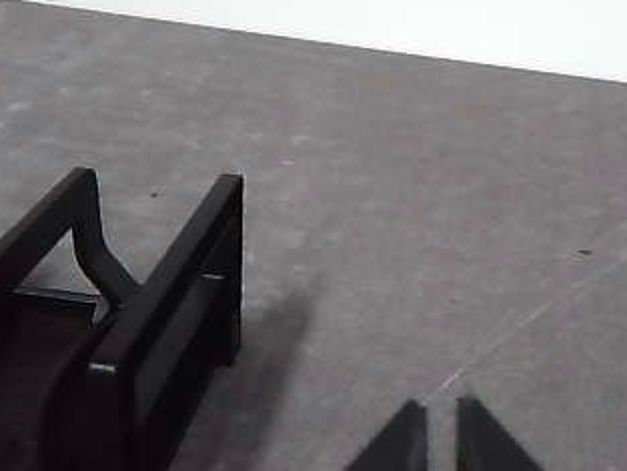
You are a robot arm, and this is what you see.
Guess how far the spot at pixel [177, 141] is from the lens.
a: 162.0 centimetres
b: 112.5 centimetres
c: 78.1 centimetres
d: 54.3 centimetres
d
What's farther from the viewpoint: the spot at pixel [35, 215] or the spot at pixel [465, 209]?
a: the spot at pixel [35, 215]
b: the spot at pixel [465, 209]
b
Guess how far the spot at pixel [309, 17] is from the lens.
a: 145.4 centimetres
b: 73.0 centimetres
b
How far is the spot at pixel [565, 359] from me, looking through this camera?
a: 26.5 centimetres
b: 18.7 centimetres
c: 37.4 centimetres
c
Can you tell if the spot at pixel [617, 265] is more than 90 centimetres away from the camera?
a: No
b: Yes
a
